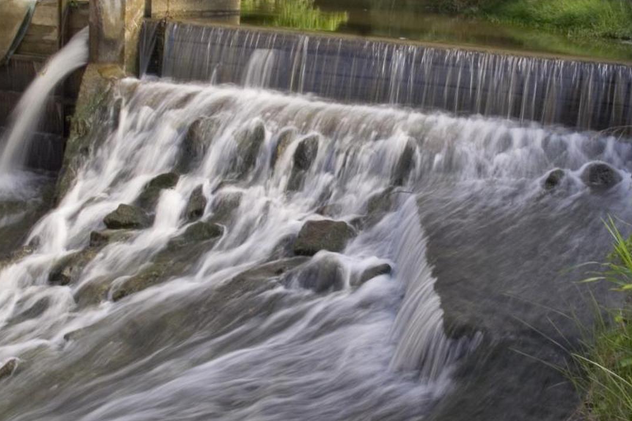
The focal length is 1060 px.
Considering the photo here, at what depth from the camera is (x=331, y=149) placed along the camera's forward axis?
30.4 ft

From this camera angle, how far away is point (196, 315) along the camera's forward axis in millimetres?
7083

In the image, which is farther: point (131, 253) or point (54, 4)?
point (54, 4)

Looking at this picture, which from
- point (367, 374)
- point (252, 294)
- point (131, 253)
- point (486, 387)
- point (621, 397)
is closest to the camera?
point (621, 397)

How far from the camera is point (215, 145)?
977cm

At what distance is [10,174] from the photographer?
37.6 ft

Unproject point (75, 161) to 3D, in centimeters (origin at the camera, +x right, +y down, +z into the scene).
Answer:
(-235, -47, 1035)

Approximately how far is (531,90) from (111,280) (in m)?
4.23

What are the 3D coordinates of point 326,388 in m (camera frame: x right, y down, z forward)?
(0.05, 0.91, 5.44)

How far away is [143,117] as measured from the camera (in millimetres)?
10401

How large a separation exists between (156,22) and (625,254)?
8261 millimetres

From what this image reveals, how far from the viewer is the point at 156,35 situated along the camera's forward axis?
38.2 feet

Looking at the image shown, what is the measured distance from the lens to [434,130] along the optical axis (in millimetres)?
9162

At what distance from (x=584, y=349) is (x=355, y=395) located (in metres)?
1.19

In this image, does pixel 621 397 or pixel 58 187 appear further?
pixel 58 187

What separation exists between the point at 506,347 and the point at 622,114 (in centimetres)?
526

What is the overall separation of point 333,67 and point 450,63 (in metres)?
1.19

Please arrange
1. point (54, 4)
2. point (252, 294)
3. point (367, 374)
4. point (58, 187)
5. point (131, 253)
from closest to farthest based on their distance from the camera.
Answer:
1. point (367, 374)
2. point (252, 294)
3. point (131, 253)
4. point (58, 187)
5. point (54, 4)

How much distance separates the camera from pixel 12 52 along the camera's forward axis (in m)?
12.0

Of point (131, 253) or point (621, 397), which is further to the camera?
point (131, 253)

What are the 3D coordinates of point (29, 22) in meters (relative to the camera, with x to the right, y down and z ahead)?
(-3.29, -2.16, 12.24)

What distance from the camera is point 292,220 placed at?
8671 mm

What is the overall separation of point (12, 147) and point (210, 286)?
16.0 feet
